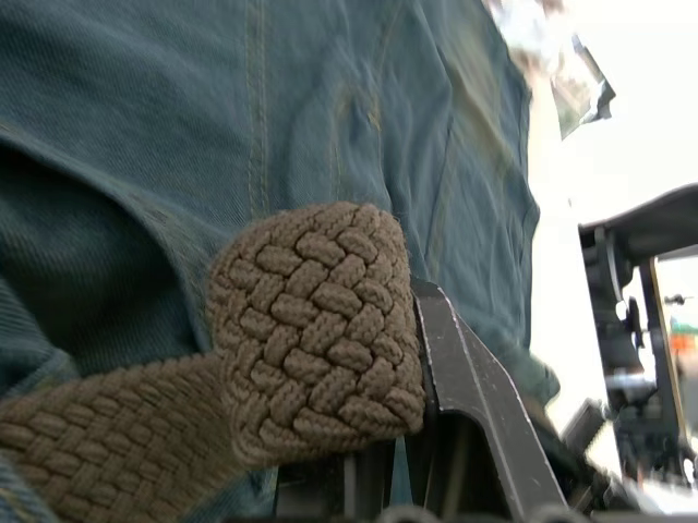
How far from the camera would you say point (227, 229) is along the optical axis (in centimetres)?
15.1

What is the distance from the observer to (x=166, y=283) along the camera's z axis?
0.12m

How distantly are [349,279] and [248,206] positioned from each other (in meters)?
0.11

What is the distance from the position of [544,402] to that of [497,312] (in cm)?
7.3

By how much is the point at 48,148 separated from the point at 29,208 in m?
0.02

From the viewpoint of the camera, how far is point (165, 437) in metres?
0.09

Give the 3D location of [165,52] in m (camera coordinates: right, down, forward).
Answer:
(-0.063, -0.073, 0.147)

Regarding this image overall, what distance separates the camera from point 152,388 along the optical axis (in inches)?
3.41

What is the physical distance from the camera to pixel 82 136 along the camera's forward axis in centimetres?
11.9

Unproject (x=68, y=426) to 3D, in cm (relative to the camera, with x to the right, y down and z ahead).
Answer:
(-5.2, 3.0, 7.8)

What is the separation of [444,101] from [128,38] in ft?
0.77

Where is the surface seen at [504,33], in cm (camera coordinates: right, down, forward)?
(18.4, -27.1, 50.0)

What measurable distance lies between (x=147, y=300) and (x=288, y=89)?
0.384 ft

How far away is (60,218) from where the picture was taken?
0.352ft

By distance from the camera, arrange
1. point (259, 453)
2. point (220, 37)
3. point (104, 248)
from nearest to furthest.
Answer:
point (259, 453)
point (104, 248)
point (220, 37)

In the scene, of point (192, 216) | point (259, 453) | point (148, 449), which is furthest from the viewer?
point (192, 216)

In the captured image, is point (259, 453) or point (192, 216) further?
point (192, 216)

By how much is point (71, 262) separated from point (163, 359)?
0.118 ft

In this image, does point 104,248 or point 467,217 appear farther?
point 467,217

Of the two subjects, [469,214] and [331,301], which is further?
[469,214]

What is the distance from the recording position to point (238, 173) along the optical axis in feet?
0.53

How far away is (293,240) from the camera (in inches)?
2.53

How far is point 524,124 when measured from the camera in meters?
0.50
